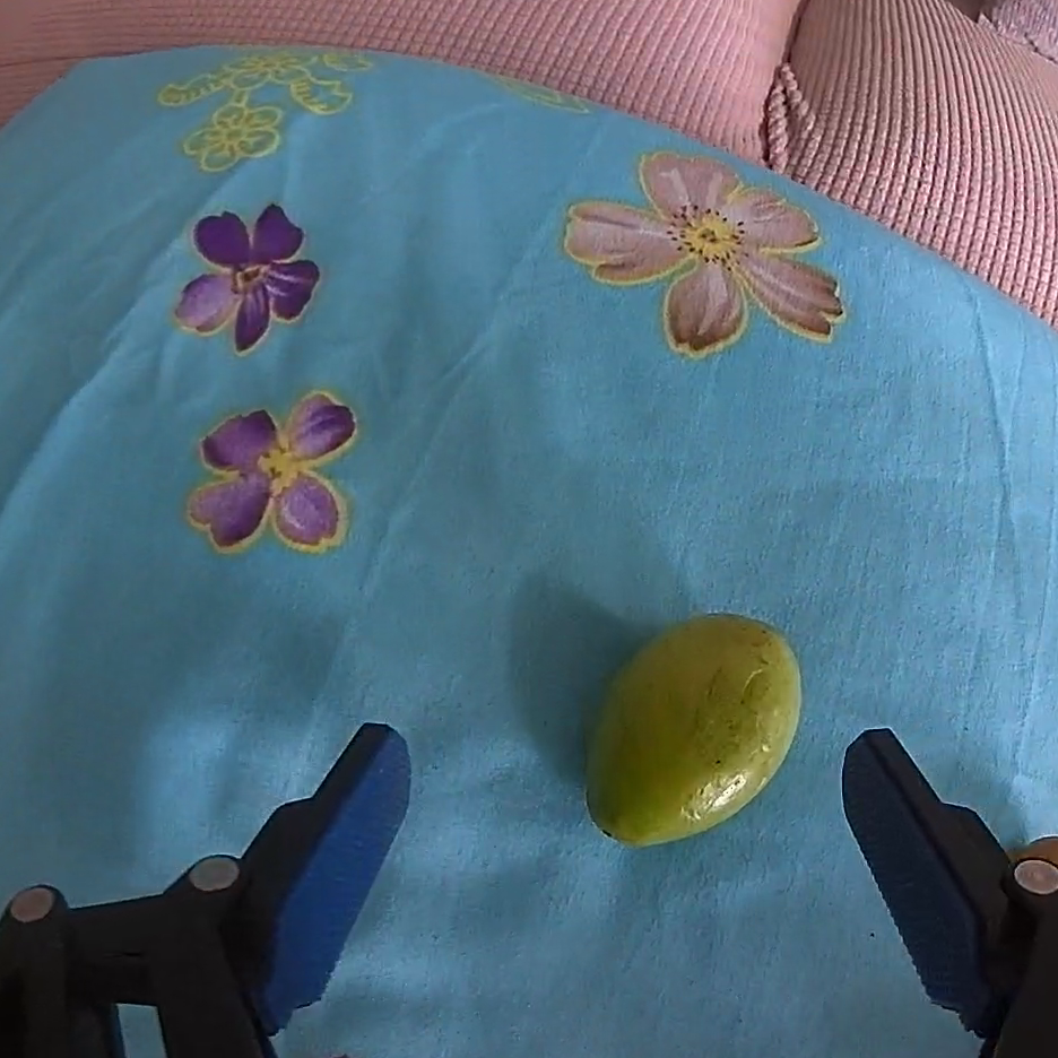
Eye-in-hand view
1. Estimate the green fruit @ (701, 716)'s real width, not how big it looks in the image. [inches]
1.5 inches
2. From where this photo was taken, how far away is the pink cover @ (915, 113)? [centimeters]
29.6 centimeters
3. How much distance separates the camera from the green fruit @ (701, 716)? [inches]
5.0 inches
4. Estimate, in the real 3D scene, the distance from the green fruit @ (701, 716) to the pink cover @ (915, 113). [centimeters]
34.5 centimeters
